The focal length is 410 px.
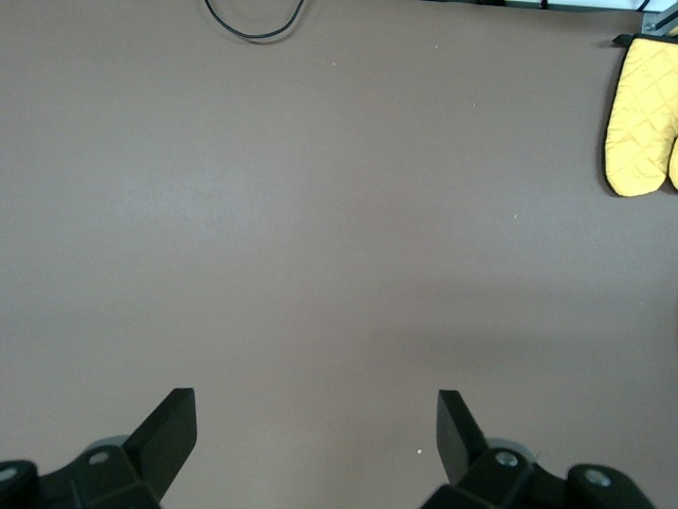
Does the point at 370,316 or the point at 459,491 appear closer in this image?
the point at 459,491

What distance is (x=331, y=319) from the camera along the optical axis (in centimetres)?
62.3

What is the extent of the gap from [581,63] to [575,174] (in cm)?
16.6

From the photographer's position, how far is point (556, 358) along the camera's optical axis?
633mm

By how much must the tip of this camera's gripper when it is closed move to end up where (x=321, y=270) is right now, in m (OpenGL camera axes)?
(-0.021, 0.044, -0.454)

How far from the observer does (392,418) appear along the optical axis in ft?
2.079

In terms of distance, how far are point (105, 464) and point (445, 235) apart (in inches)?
22.34

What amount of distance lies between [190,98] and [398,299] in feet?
1.418

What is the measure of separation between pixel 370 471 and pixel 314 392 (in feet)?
0.504

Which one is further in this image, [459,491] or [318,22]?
[318,22]

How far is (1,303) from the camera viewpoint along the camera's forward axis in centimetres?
61.6

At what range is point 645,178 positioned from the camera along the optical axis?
0.605 m

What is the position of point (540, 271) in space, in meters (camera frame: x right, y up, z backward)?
(0.304, -0.020, -0.626)

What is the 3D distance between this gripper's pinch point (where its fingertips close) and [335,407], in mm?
496

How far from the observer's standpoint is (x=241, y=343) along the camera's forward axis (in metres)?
0.623

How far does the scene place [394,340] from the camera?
62.7 centimetres

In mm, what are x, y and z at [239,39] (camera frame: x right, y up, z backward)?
(-151, 324, -602)

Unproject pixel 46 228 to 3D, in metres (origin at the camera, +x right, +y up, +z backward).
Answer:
(-0.445, 0.046, -0.611)

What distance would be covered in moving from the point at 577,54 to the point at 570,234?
0.270 m

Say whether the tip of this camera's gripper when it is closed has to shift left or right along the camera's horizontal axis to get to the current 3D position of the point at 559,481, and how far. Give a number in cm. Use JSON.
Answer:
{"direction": "right", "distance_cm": 6.6}

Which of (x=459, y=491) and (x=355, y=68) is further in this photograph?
(x=355, y=68)

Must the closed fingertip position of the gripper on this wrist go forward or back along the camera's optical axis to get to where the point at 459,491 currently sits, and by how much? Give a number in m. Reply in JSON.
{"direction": "back", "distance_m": 0.078}

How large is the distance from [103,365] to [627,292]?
32.07 inches

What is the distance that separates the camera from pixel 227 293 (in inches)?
24.37

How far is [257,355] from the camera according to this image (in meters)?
0.625
